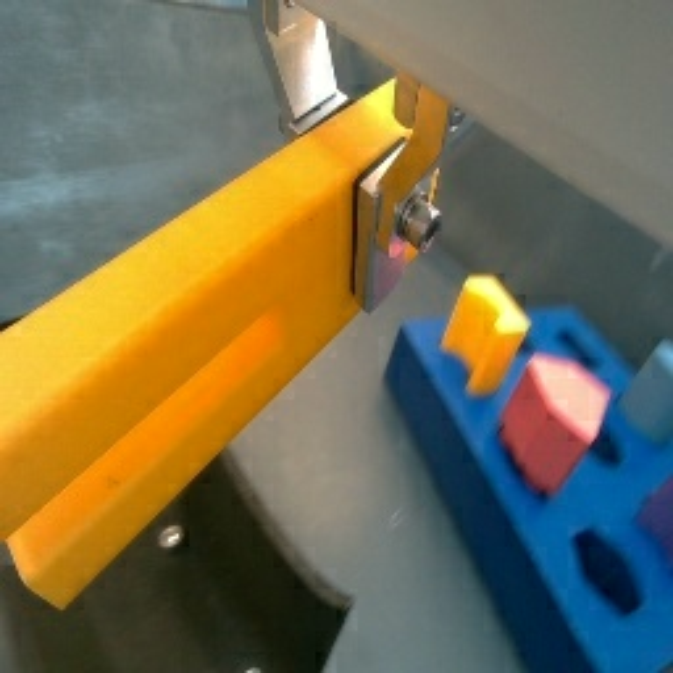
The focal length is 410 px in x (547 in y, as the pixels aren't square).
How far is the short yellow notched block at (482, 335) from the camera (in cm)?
31.0
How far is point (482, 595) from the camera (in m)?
0.278
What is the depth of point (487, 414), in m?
0.313
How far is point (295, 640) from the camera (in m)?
0.211
